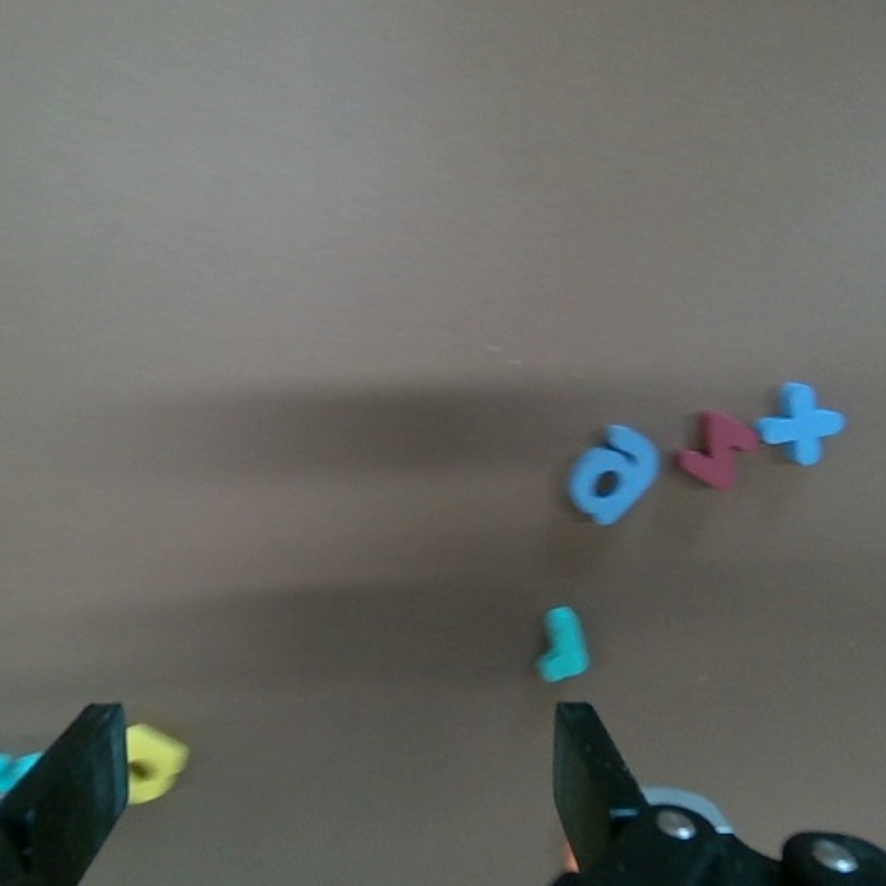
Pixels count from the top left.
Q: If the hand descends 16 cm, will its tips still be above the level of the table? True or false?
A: False
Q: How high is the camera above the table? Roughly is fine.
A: 25 cm
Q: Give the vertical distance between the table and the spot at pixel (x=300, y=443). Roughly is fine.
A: 0 cm
